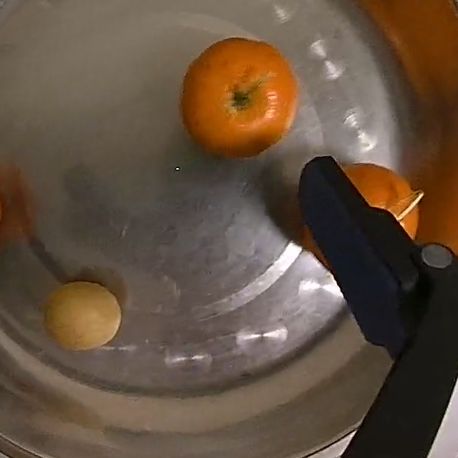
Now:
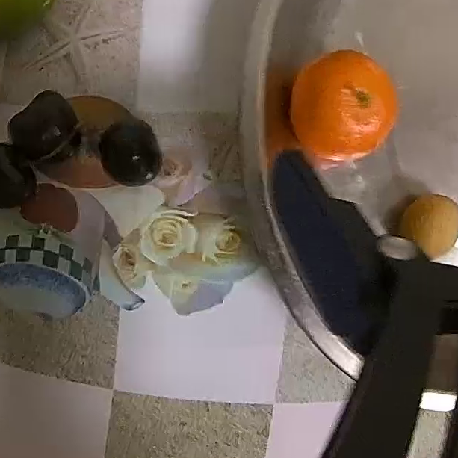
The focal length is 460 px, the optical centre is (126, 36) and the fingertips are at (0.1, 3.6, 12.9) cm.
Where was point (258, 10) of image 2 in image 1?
out of view
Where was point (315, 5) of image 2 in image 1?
out of view
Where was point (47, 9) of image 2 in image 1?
out of view
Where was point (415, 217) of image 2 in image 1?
[56, 314]
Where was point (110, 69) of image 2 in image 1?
out of view
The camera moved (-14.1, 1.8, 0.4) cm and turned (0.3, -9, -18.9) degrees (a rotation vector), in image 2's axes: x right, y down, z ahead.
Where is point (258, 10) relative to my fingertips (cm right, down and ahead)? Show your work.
Match in image 1: out of view, so can't triangulate
Estimated depth ≈ 16.2 cm
Right of the camera ≈ 4.8 cm
Down from the camera ≈ -0.9 cm
From the fingertips = (right, down, depth) − fingertips = (4.8, -0.9, 16.2) − (0.1, 3.6, 12.9) = (4.7, -4.5, 3.3) cm
Would closing now pinch that exact spot? no
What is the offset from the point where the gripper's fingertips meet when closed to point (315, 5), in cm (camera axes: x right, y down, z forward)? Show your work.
Match in image 1: out of view, so can't triangulate
Estimated depth ≈ 17.6 cm
Right of the camera ≈ 7.7 cm
Down from the camera ≈ -1.3 cm
From the fingertips = (right, down, depth) − fingertips = (7.7, -1.3, 17.6) − (0.1, 3.6, 12.9) = (7.6, -4.9, 4.7) cm
Would closing now pinch that exact spot? no
